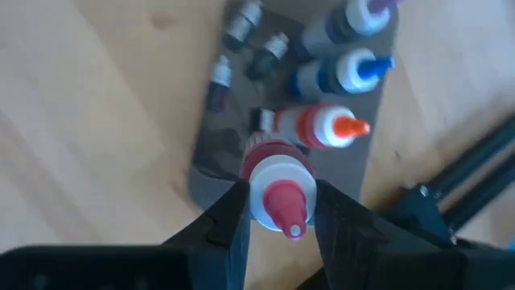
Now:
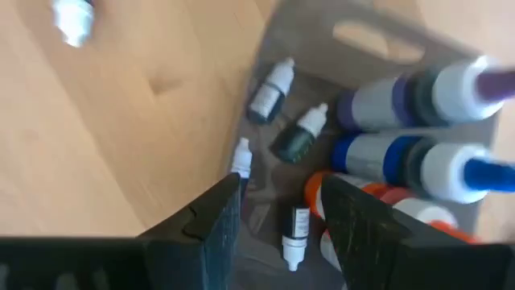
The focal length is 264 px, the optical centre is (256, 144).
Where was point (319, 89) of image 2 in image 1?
[280, 25]
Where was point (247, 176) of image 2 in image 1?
[226, 84]
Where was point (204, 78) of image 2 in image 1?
[192, 16]
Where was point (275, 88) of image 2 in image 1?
[246, 18]
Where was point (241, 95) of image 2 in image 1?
[221, 29]
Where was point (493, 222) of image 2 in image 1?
[420, 132]
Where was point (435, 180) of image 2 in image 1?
[347, 71]
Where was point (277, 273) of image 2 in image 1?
hidden
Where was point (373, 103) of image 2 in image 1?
[316, 29]
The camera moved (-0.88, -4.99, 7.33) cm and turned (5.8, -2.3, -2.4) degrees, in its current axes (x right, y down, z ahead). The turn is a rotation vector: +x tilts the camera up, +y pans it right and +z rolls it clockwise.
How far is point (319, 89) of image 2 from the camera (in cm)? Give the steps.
Same point in image 1: (280, 25)
Lens distortion: small
Without the rotation = (280, 25) rotated by (-5.8, 2.3, 2.4) degrees = (294, 57)
Disparity in y = 57 - 89 = -32 px
Pixels from centre = 57 - 144 = -87 px
Depth = (focal length * move down - pixels from centre * move ahead) / disparity = (264 * (-4.99) - (-87) * 7.33) / (-32) = (-1317.36 - (-637.71)) / (-32) = -679.65 / (-32) = 21.2 cm
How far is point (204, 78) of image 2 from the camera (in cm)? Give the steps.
Same point in image 1: (192, 16)
Lens distortion: small
Without the rotation = (192, 16) rotated by (-5.8, 2.3, 2.4) degrees = (210, 46)
Disparity in y = 46 - 78 = -32 px
Pixels from centre = 46 - 144 = -98 px
Depth = (focal length * move down - pixels from centre * move ahead) / disparity = (264 * (-4.99) - (-98) * 7.33) / (-32) = (-1317.36 - (-718.34)) / (-32) = -599.02 / (-32) = 18.7 cm
